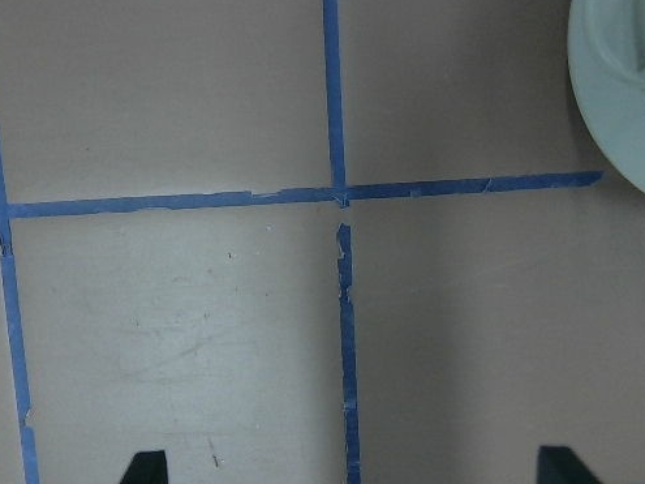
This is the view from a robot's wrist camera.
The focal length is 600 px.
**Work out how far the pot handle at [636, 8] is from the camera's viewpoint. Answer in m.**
~0.333 m

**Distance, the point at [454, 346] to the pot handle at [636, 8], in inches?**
~9.6 in

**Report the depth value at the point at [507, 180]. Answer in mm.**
~429 mm

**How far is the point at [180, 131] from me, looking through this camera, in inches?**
~16.4 in

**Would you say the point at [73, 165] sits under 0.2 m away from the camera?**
no

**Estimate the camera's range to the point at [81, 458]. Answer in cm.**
~44.5 cm

